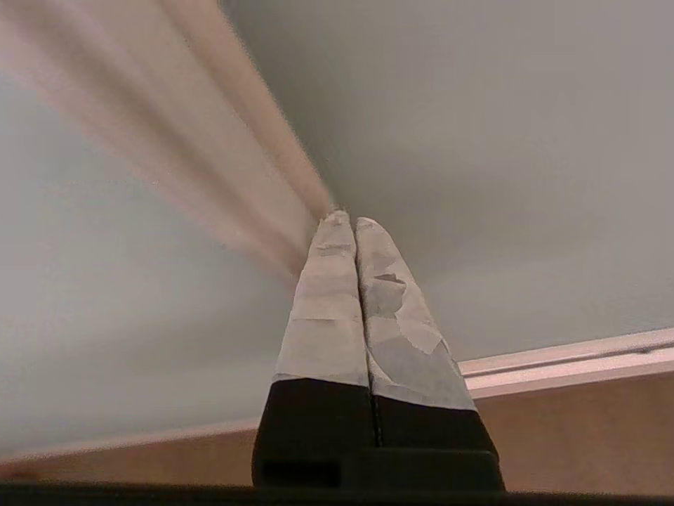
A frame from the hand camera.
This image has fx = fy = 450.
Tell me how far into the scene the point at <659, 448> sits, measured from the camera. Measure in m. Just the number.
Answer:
0.696
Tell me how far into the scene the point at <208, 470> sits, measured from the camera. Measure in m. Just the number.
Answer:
0.805
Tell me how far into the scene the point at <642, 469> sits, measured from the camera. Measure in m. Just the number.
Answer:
0.690
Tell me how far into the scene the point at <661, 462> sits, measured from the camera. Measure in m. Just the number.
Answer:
0.690
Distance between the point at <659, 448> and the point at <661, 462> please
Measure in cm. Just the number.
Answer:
1.8
